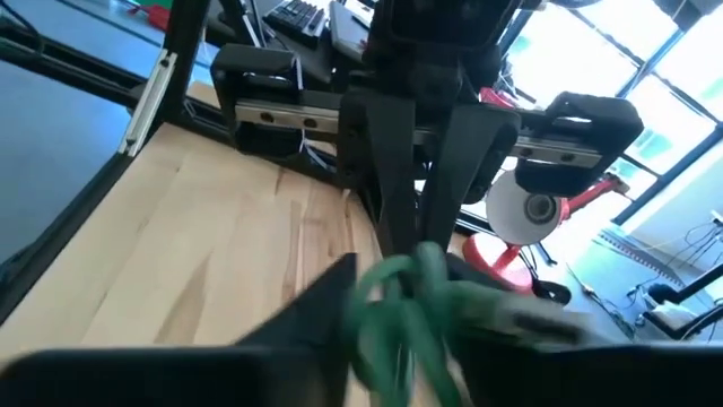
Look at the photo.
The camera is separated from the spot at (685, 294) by 123.3 in.
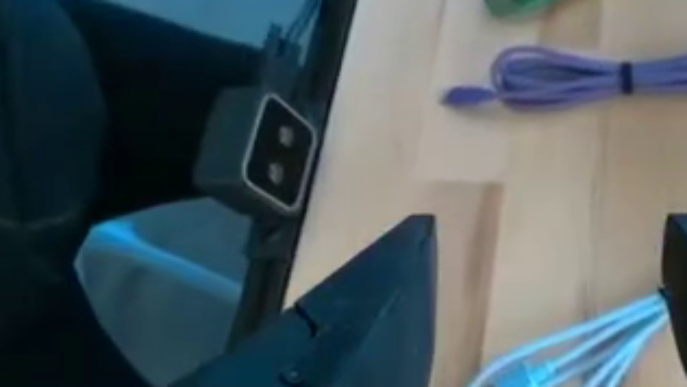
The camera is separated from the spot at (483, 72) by 13.4 in.
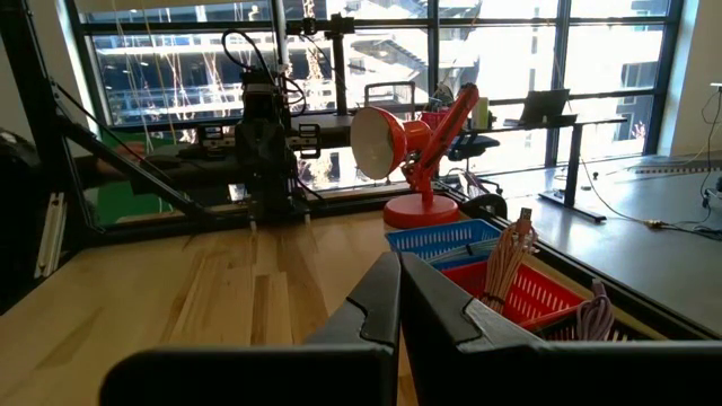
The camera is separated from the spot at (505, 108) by 159.3 in.
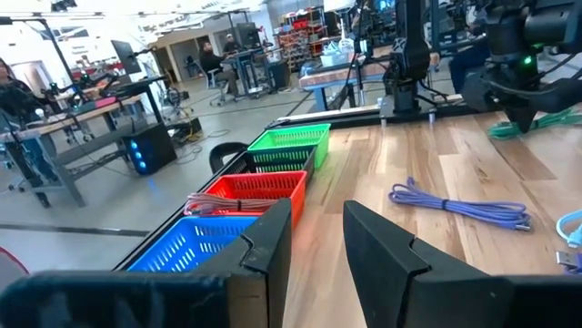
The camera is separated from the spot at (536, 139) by 19.9 in.
